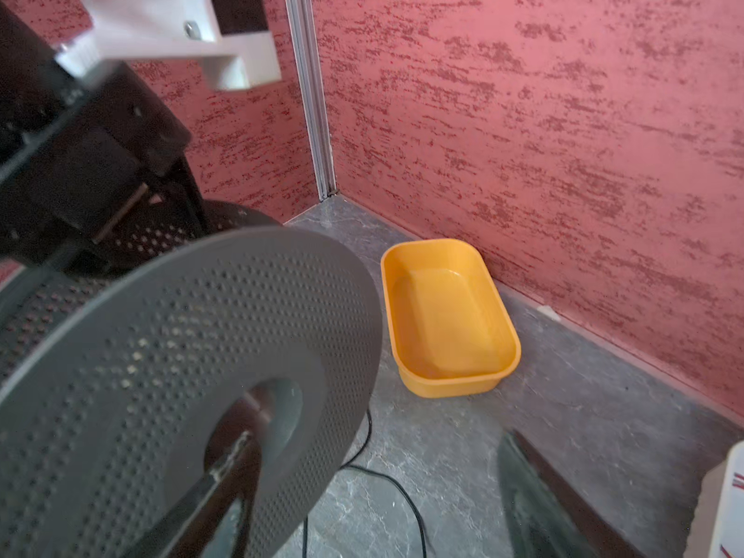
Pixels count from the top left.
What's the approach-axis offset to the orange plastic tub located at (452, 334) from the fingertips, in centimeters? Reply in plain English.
The forward offset of the orange plastic tub located at (452, 334) from the gripper's fingertips along the approach axis is 33.0 centimeters.

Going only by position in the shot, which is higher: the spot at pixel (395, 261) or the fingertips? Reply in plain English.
In the shot, the spot at pixel (395, 261) appears higher than the fingertips.

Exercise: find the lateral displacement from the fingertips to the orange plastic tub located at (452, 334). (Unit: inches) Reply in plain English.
The side-to-side move that centers the gripper on the orange plastic tub located at (452, 334) is 4.9 inches right.

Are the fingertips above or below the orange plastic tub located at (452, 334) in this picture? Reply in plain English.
In the picture, the fingertips are below the orange plastic tub located at (452, 334).

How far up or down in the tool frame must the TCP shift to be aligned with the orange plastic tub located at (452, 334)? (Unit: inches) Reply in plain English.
For the arm to point straight at the orange plastic tub located at (452, 334), its up/down shift in the tool frame is 8.4 inches down.

